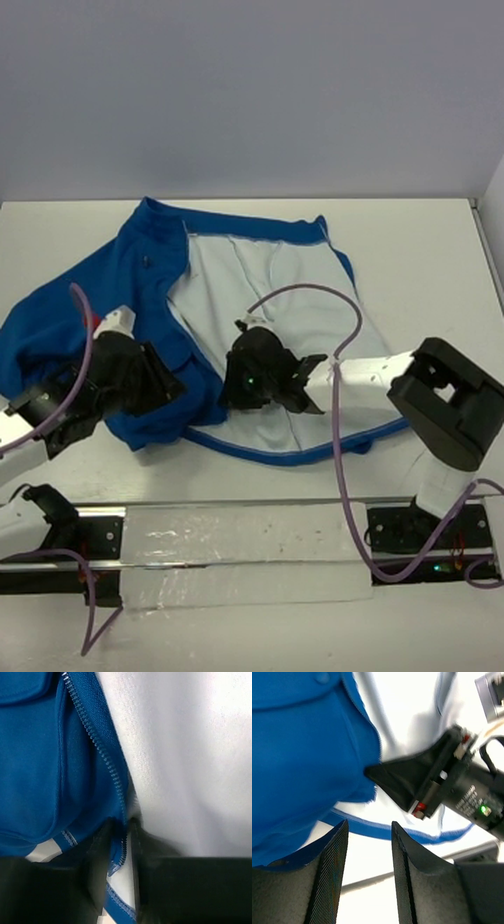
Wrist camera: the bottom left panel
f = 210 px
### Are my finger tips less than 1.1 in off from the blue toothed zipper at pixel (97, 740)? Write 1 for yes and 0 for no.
0

